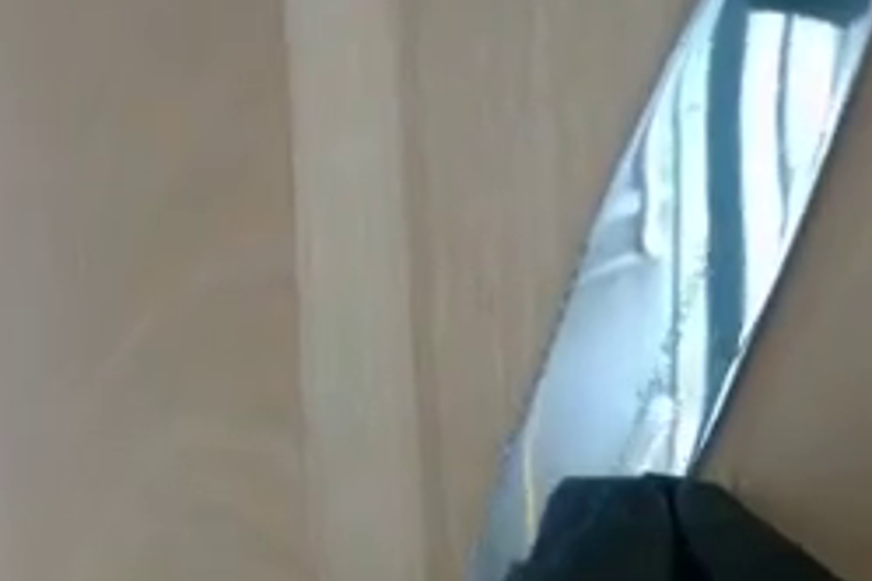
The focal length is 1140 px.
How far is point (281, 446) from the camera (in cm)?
9.6
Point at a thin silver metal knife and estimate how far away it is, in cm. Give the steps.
Position in the image: (695, 232)
Endpoints: (633, 144), (805, 213)
Size in pixels = sqrt((805 - 633)^2 + (213 - 144)^2) = 185 px
Physical size ≈ 1.4 cm
Depth = focal length * physical size / size in pixels = 1140 * 1.4 / 185 = 8.6 cm
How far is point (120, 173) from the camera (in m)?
0.10
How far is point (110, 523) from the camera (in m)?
0.10
